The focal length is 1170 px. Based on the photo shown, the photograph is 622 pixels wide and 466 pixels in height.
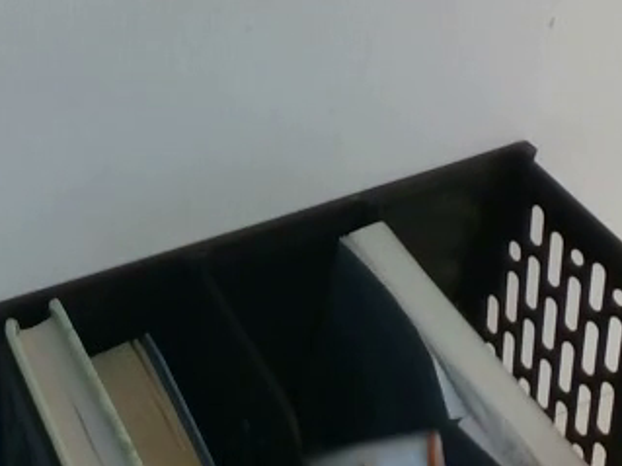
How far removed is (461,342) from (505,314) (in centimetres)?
12.0

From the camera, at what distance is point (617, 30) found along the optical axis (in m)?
0.486

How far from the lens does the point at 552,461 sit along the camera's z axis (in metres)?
0.400

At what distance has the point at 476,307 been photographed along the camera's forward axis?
0.556m

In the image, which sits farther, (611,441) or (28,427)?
(611,441)

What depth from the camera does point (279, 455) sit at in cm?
41.1

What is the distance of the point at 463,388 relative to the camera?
41.9 centimetres

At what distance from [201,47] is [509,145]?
170 millimetres

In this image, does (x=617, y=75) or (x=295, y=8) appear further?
(x=617, y=75)

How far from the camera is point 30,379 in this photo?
14.91 inches

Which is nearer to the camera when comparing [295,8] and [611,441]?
[295,8]

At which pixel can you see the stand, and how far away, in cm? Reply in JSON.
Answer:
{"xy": [568, 340], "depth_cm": 52.3}

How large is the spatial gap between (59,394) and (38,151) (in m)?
0.079

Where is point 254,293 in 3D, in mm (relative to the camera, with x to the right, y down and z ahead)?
(-22, 24, 461)

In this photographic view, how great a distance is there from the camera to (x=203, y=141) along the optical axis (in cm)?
40.5

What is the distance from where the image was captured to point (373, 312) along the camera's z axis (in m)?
0.458

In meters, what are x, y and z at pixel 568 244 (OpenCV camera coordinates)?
(0.106, 0.005, 0.504)

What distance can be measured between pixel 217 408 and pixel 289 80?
13.0cm
